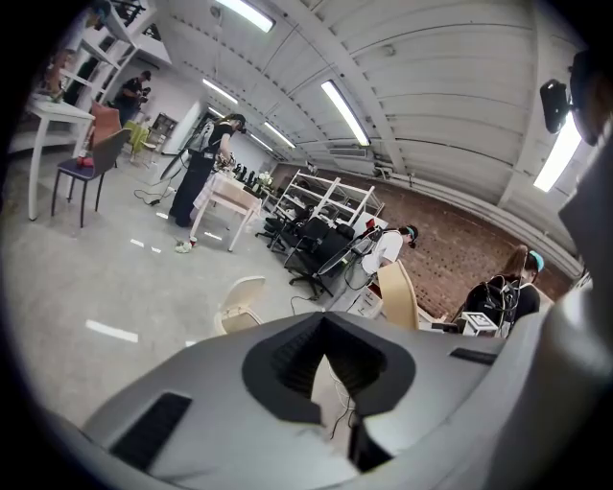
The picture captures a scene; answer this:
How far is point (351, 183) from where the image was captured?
3295 mm

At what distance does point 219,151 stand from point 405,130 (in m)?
2.436

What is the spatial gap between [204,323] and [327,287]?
1.786 metres

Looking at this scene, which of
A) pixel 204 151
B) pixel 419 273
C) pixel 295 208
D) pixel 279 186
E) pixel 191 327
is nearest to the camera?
pixel 191 327

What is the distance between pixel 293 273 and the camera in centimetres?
221.9

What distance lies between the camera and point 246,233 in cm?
247.3

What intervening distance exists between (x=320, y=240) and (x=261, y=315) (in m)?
1.480

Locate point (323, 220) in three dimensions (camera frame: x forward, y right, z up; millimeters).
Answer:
(2647, 319, 464)

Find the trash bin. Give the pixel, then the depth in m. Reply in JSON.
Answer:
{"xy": [240, 305], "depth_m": 0.616}

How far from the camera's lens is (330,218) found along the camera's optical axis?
3.206m

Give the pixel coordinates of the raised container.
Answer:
(397, 293)

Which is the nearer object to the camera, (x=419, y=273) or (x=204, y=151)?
(x=204, y=151)

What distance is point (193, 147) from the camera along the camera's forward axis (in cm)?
115.6

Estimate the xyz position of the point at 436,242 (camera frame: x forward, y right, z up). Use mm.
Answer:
(1771, 2020, 35)

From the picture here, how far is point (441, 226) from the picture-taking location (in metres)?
1.752

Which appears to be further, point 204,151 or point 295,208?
point 295,208

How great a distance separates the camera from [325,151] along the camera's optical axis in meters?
3.294

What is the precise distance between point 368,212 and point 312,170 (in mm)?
1923

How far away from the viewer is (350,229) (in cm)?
217.7
